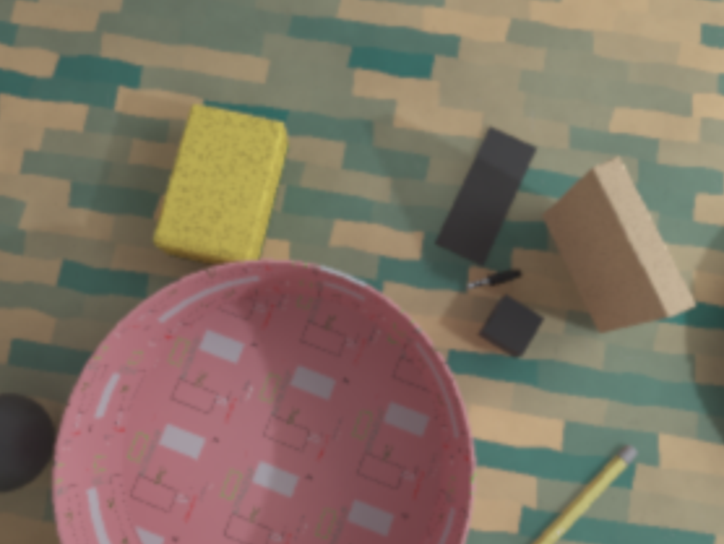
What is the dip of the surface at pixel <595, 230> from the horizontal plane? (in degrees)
90
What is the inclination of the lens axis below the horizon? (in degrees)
82
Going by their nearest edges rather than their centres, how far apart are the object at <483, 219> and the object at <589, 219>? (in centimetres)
2.1
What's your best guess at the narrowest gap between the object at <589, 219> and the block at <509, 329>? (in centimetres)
3.4
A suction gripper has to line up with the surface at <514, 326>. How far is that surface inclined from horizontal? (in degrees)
0
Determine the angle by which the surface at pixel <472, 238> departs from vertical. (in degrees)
90
